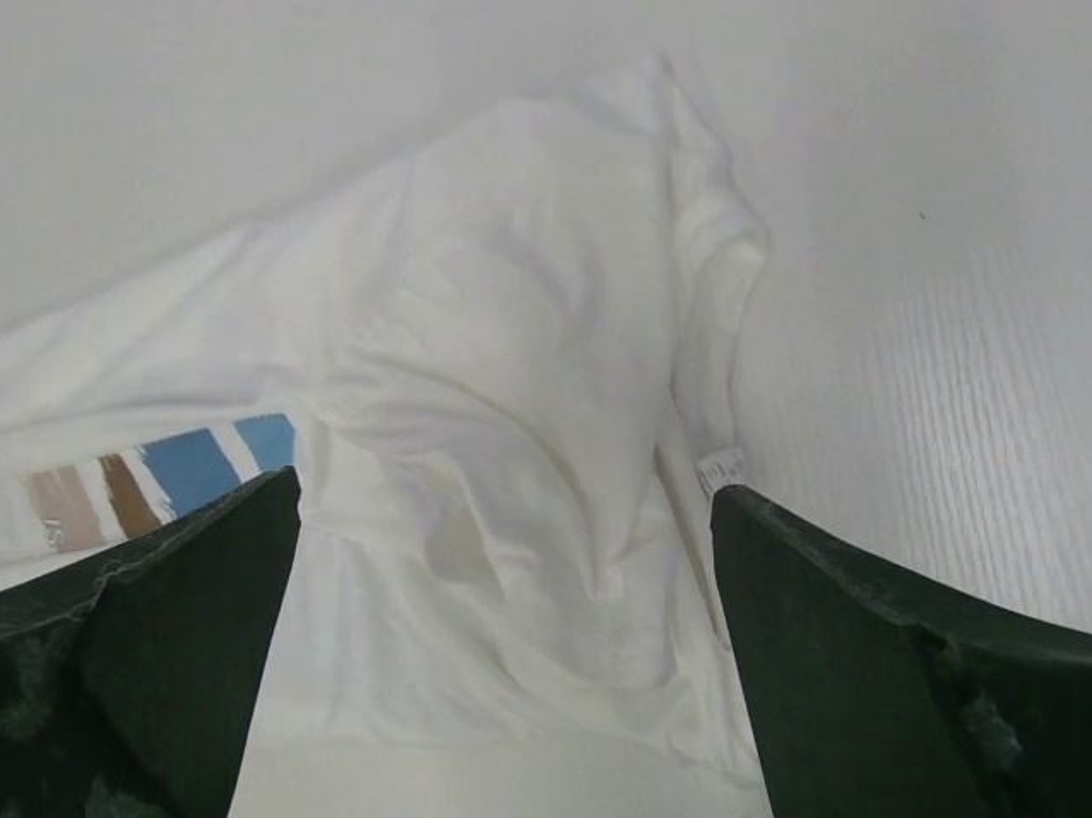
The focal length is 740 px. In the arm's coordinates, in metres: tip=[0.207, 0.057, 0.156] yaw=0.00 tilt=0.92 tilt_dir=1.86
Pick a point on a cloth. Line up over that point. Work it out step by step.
Cloth: at (473, 317)
Spot straight below the gripper: (642, 451)
Error right in the image ~ -0.071 m
Error up in the image ~ 0.054 m
Image right, in the arm's axes = (cos(yaw), sin(yaw)) = (cos(0.00), sin(0.00)) = (1.000, 0.000)
Image up, in the arm's axes = (-sin(yaw), cos(yaw)) = (0.000, 1.000)
Move = error right * image right + error up * image up = -0.071 * (1.000, 0.000) + 0.054 * (0.000, 1.000) = (-0.071, 0.054) m
Target = tip + move = (0.207, 0.057) + (-0.071, 0.054) = (0.136, 0.111) m
Distance to move = sqrt((-0.071)**2 + 0.054**2) = 0.089 m
Already lined up (within 0.02 m)? 0.089 >= 0.02, so no
